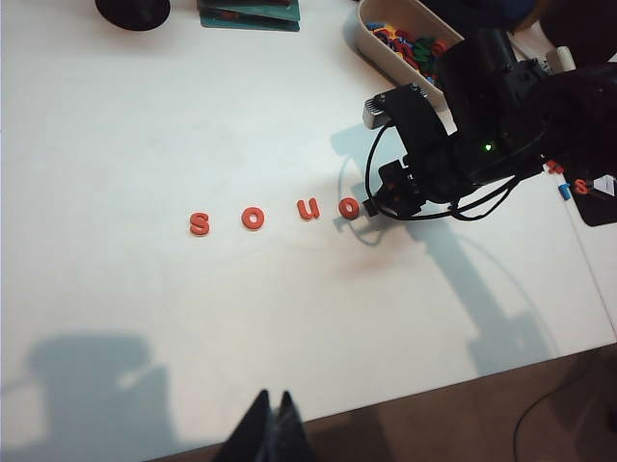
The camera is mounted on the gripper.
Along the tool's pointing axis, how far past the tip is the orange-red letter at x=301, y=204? 15 inches
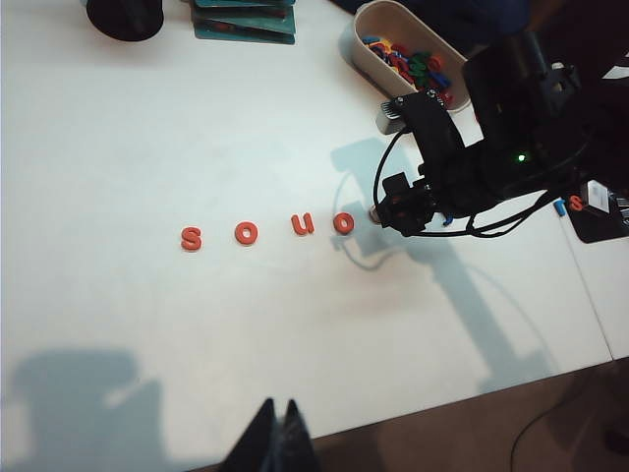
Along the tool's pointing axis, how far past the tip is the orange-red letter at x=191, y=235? 13 inches
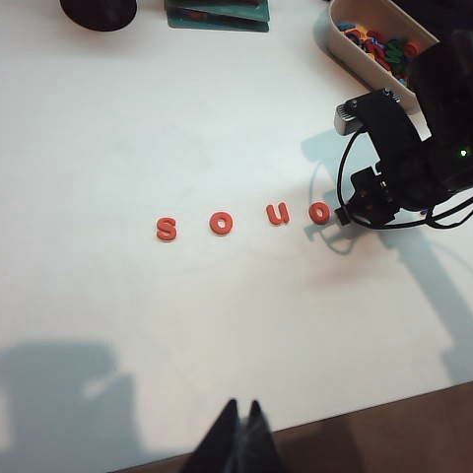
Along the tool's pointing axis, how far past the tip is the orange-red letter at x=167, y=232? 13 inches
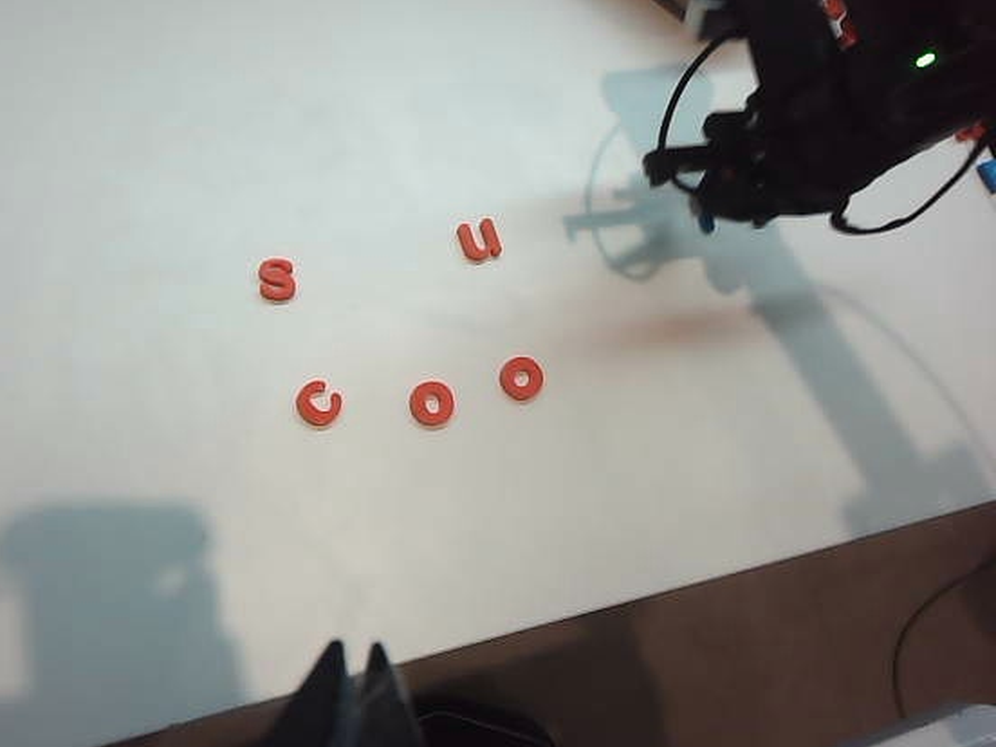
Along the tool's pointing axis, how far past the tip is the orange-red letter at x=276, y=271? 14 inches
